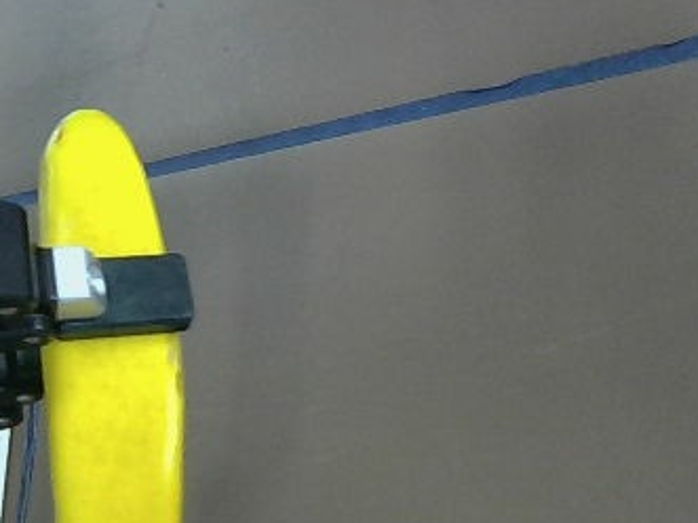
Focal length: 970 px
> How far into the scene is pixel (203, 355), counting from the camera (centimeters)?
Pixel (203, 355) sits about 52.0 cm away.
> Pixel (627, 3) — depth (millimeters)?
The camera is 436 mm from pixel (627, 3).
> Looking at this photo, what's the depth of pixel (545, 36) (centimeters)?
I'd estimate 45.3 cm.
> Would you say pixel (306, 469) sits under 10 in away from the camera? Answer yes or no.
No.
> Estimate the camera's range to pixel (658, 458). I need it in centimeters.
Maybe 38.3 cm.
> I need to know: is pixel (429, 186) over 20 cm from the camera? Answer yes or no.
Yes.
